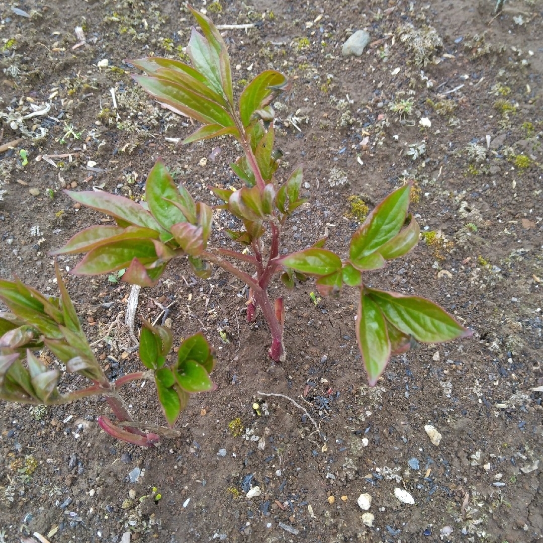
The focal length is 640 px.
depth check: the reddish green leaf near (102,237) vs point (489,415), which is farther Point (489,415).
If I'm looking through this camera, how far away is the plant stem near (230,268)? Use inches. 18.3 in.
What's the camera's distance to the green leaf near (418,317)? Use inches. 16.3 in.
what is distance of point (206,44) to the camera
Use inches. 18.9 in.
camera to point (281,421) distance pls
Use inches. 23.5 in.
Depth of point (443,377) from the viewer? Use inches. 24.7 in.
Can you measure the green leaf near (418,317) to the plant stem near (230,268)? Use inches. 5.4 in.
